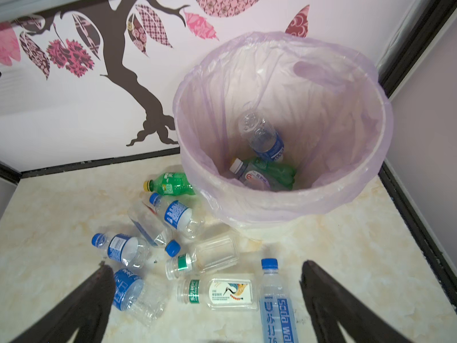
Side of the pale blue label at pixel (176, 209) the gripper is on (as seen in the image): right
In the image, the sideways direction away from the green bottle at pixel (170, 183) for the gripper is right.
